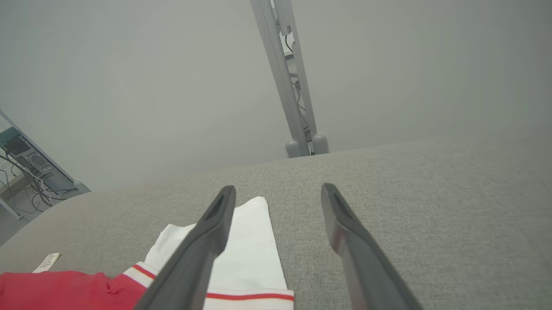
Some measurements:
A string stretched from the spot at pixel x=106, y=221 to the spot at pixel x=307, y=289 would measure 342 mm.
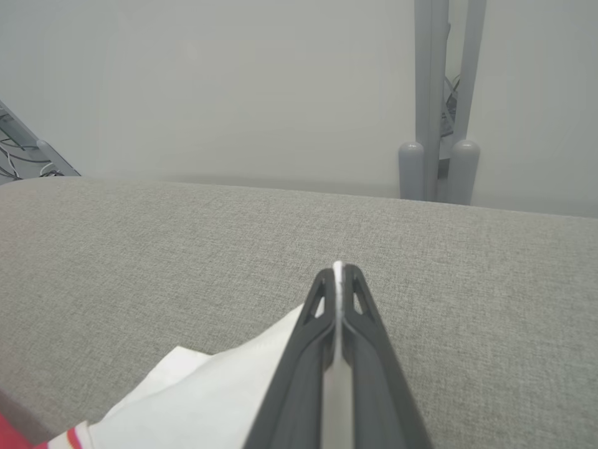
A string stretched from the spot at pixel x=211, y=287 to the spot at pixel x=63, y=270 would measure 144 mm.
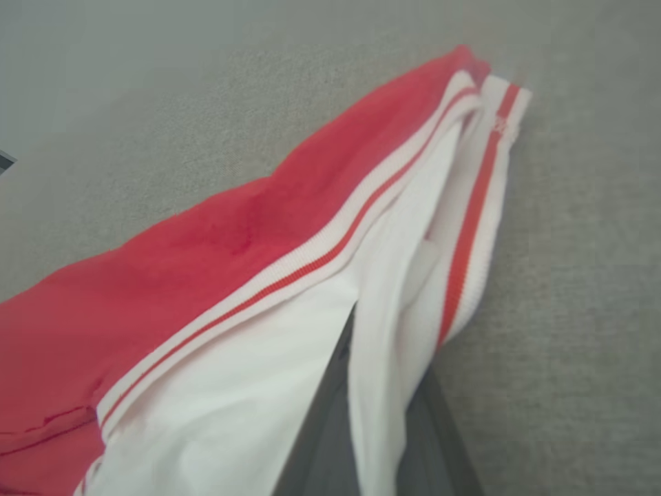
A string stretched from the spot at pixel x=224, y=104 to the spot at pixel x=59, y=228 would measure 133 mm.
